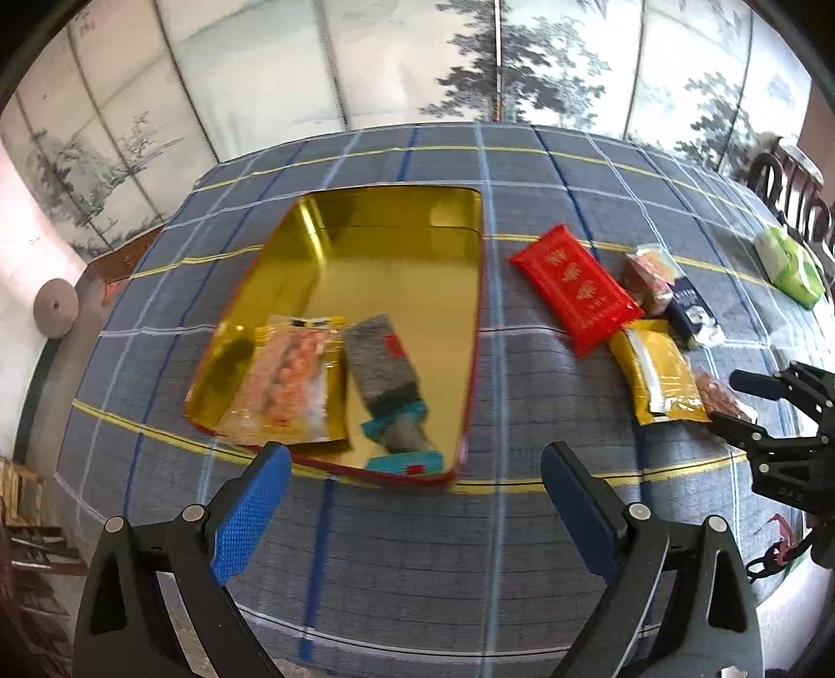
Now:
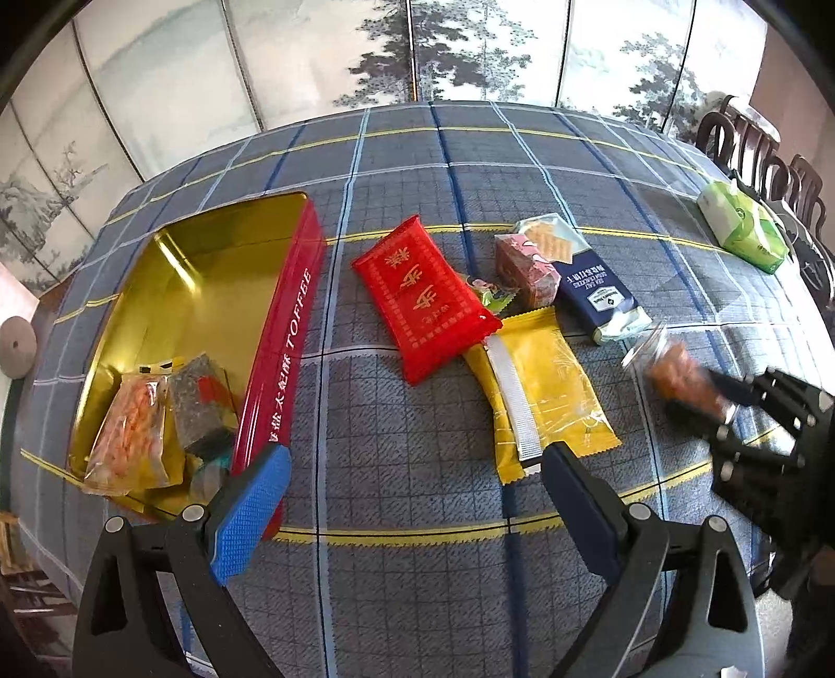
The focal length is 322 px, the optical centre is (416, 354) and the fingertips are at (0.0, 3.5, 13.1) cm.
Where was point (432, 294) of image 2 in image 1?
[592, 288]
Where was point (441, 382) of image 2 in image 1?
[595, 360]
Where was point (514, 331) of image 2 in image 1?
[643, 328]
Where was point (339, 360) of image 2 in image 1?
[514, 335]
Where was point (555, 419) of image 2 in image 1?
[676, 393]
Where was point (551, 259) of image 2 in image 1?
[663, 279]
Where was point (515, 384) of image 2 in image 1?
[649, 366]
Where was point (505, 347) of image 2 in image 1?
[639, 338]
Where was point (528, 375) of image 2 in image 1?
[655, 361]
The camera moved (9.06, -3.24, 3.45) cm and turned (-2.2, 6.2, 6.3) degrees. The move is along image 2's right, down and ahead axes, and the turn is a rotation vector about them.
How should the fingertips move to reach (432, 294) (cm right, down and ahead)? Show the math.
Same point in image 1: (592, 288)
Lens distortion: too large to triangulate
Depth by eye ≈ 18.9 cm
Right of the camera = (x - centre x) * depth / focal length = (432 - 416) * 18.9 / 322 = 0.9 cm
Down from the camera = (y - centre y) * depth / focal length = (294 - 354) * 18.9 / 322 = -3.5 cm
From the fingertips = (right, down, depth) - fingertips = (0.9, -3.5, 18.9) - (0.0, 3.5, 13.1) = (0.9, -7.0, 5.8) cm
If I closed now, would that point be between the fingertips? no
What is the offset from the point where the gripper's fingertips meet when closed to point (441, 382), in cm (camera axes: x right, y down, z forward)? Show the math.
Same point in image 1: (595, 360)
Lens distortion: too large to triangulate
Depth by eye ≈ 18.6 cm
Right of the camera = (x - centre x) * depth / focal length = (441 - 416) * 18.6 / 322 = 1.4 cm
Down from the camera = (y - centre y) * depth / focal length = (382 - 354) * 18.6 / 322 = 1.6 cm
From the fingertips = (right, down, depth) - fingertips = (1.4, 1.6, 18.6) - (0.0, 3.5, 13.1) = (1.4, -1.9, 5.5) cm
If I closed now, would that point be between the fingertips? no
